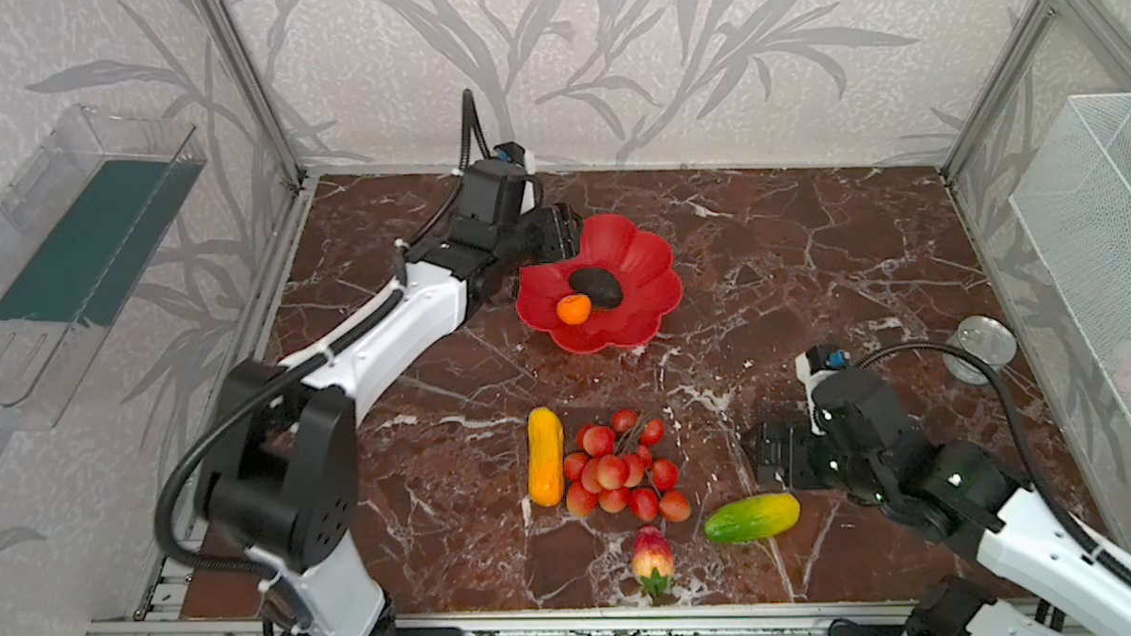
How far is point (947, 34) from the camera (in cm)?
108.2
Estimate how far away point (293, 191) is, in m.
1.256
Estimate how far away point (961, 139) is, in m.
1.223
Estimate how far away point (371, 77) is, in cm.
112.9
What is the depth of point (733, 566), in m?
0.824
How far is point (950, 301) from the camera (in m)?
1.072
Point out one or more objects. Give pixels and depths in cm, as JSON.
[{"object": "red fake strawberry", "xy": [653, 559], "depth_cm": 78.4}, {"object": "red lychee bunch", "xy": [615, 468], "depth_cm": 81.6}]
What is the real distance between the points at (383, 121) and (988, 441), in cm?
104.2
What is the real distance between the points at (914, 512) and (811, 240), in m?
0.632
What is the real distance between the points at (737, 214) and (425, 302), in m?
0.708
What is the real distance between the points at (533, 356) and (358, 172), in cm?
49.8
